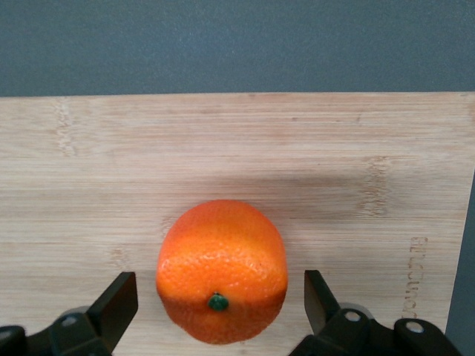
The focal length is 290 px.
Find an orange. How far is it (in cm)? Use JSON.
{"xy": [221, 267], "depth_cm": 12.5}
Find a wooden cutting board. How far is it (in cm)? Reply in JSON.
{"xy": [360, 177], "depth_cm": 16.6}
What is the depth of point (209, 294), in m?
0.13
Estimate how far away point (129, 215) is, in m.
0.18
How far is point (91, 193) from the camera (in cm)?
17.7
